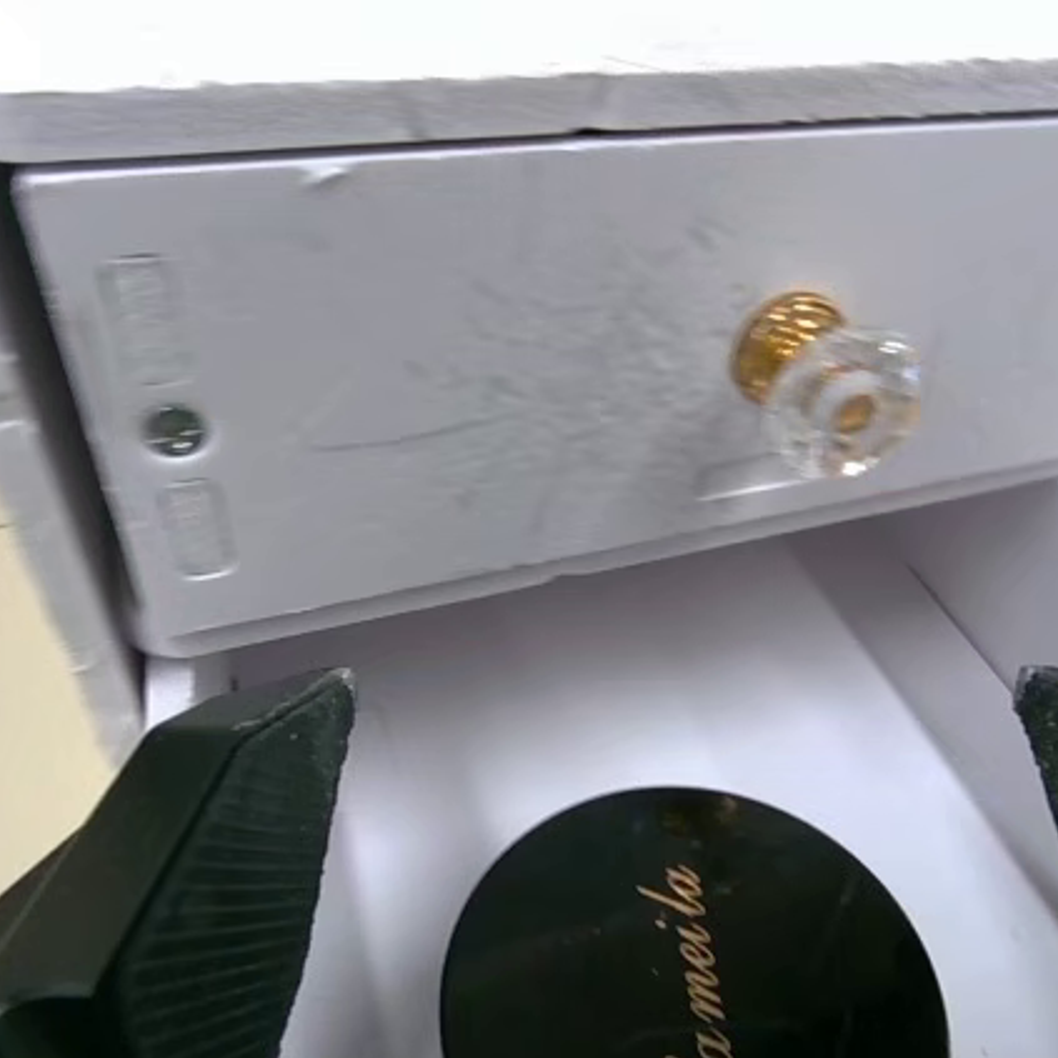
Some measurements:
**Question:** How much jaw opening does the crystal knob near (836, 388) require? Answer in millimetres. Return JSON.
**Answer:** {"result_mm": 17}

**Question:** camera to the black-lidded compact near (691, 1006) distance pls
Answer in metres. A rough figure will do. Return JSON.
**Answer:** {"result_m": 0.08}

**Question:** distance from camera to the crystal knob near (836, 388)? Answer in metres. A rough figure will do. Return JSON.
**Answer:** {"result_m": 0.11}

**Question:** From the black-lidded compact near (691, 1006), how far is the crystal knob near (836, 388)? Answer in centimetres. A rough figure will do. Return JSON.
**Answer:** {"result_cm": 7}

